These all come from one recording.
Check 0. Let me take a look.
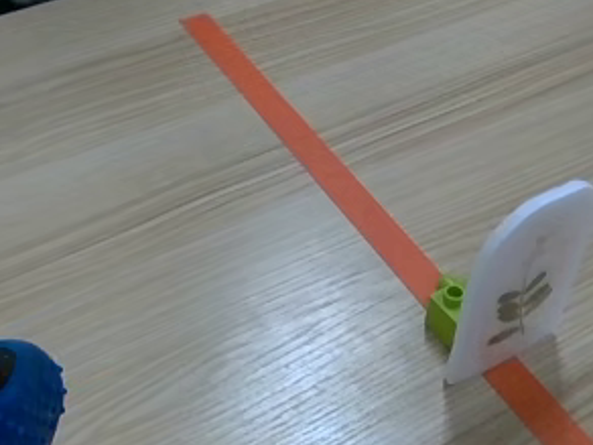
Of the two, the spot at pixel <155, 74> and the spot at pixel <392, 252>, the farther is the spot at pixel <155, 74>.
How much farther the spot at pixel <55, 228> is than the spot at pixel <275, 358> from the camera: 2 inches.
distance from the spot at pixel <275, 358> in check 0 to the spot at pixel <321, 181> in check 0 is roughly 5 inches
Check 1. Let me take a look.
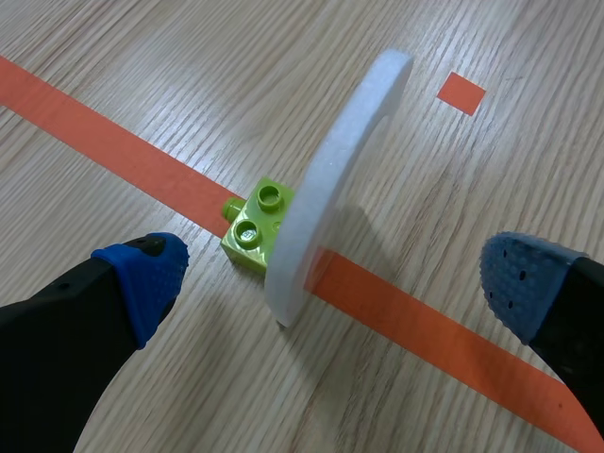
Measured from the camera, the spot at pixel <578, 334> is 3 inches away.
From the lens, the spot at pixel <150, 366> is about 6 inches away.
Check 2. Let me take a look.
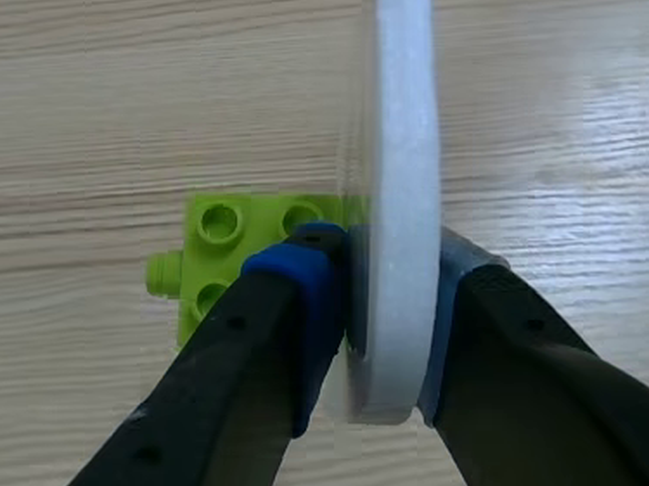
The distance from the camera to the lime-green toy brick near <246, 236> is 6 inches.
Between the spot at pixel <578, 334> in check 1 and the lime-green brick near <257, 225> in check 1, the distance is 4 inches.
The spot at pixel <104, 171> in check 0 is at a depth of 18 inches.
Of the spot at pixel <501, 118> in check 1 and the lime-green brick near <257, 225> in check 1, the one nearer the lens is the lime-green brick near <257, 225> in check 1.
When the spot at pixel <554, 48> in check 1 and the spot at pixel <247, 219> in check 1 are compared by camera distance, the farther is the spot at pixel <554, 48> in check 1.
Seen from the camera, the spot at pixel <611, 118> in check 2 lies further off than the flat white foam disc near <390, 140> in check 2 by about 6 inches.
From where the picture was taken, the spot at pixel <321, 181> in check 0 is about 17 inches away.
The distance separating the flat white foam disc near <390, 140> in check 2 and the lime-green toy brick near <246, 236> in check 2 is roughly 3 inches.
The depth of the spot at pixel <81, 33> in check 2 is 10 inches.
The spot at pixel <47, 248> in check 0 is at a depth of 16 inches.
